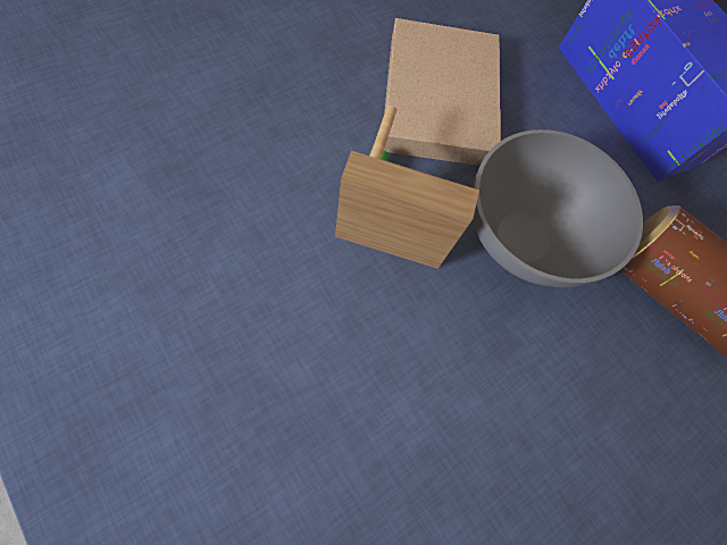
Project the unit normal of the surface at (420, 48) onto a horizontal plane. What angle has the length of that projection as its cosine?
90°.
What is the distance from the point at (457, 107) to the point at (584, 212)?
147 millimetres.
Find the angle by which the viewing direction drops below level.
68°.
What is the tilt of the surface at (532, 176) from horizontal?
52°.
